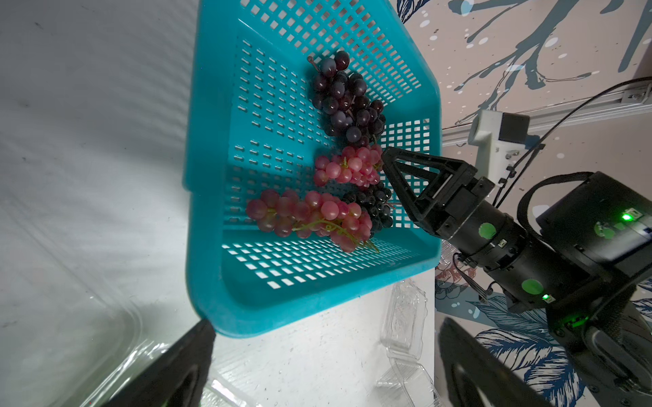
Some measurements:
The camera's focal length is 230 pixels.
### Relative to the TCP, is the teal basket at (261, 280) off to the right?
No

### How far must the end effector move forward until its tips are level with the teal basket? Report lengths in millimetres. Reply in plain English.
Ignoring sideways offset, the teal basket is ahead of the fingertips along the tool axis by 40 mm.

